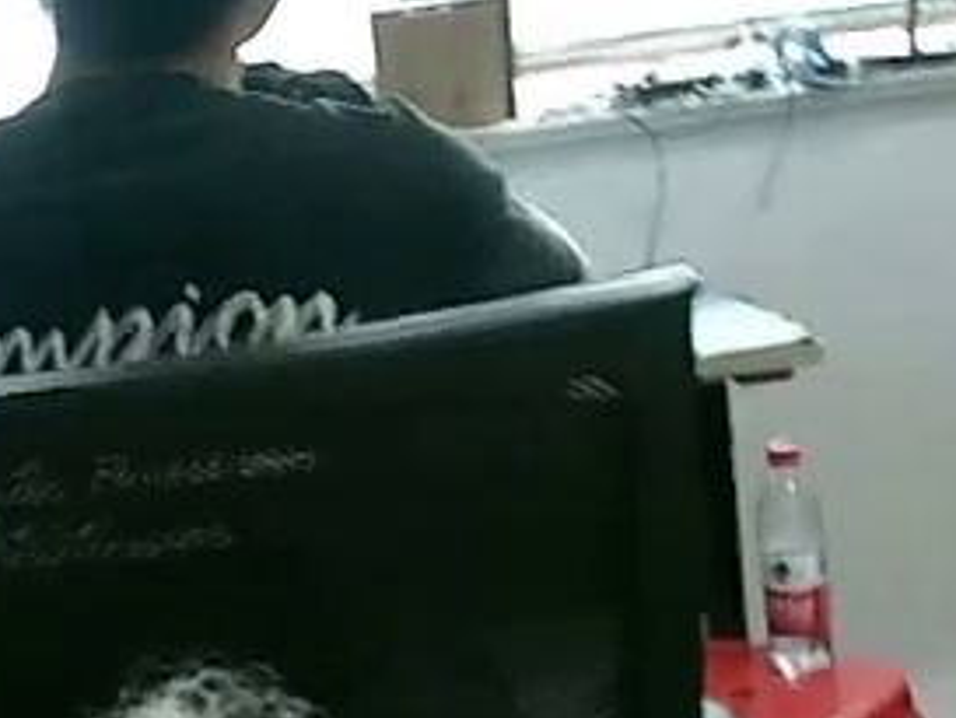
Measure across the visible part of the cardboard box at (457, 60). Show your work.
Real size ~ 16.4 cm
Opposite edges: (381, 67), (510, 56)
Size in pixels = sqrt((510 - 381)**2 + (67 - 56)**2) = 129 px
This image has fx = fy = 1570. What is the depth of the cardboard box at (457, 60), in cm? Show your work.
Distance = focal length * real size / size in pixels = 1570 * 16.4 / 129 = 199.6 cm
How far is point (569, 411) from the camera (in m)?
0.629
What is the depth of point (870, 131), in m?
2.086
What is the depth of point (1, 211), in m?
0.841
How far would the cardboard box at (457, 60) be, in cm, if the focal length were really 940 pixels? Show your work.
Distance = focal length * real size / size in pixels = 940 * 16.4 / 129 = 119.5 cm
